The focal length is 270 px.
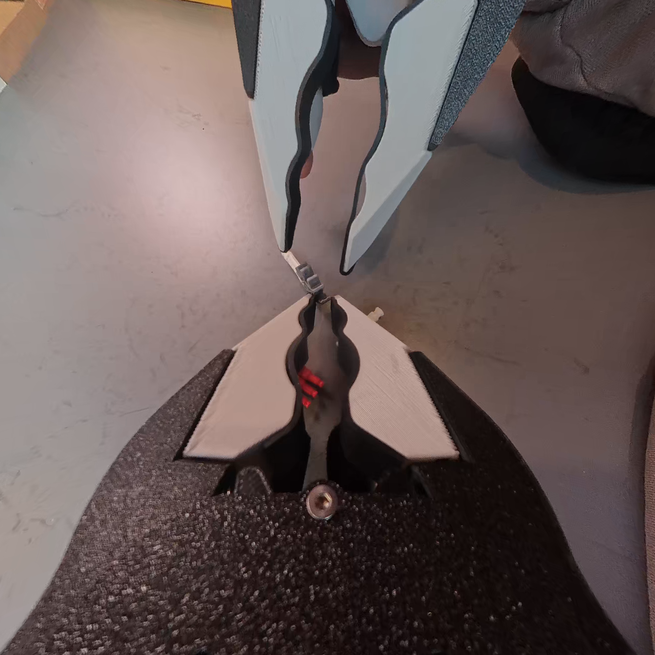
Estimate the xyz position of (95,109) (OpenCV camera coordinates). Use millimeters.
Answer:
(-197, -185, 233)

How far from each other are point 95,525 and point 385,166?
139mm

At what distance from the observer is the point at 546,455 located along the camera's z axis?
0.462 feet

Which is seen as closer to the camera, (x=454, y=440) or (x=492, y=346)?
(x=454, y=440)

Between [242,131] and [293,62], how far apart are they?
14.2 centimetres

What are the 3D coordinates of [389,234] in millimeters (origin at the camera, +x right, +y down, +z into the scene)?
(42, -63, 186)

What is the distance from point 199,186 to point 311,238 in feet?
0.317

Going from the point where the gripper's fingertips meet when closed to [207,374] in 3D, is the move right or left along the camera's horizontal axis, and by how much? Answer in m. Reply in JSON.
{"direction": "left", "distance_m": 0.038}

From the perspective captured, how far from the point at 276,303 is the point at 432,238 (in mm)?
112

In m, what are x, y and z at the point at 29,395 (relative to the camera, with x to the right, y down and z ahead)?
(-0.172, 0.040, 0.159)

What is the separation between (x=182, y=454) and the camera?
64mm

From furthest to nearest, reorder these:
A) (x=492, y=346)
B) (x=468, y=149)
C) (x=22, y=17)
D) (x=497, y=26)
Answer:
1. (x=22, y=17)
2. (x=468, y=149)
3. (x=492, y=346)
4. (x=497, y=26)

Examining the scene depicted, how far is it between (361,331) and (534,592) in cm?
7.8

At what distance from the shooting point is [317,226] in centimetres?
19.0

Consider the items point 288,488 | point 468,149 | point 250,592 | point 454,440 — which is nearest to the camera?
point 250,592

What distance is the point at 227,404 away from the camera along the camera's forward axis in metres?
0.076

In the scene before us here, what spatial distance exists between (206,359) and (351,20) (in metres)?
0.175

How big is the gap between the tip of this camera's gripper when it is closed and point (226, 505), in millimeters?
113

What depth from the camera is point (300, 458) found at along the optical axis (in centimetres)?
14.4

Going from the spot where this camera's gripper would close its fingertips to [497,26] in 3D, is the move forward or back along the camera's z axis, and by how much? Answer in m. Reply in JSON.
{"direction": "back", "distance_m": 0.065}

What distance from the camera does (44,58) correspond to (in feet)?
0.842

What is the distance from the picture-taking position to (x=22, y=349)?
16.8 centimetres

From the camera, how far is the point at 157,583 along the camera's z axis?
0.138ft

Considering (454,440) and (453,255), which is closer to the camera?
(454,440)

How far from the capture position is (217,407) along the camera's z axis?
0.075 metres

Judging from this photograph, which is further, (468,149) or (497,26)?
(468,149)

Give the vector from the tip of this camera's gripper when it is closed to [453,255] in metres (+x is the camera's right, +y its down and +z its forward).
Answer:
(0.082, -0.033, 0.027)
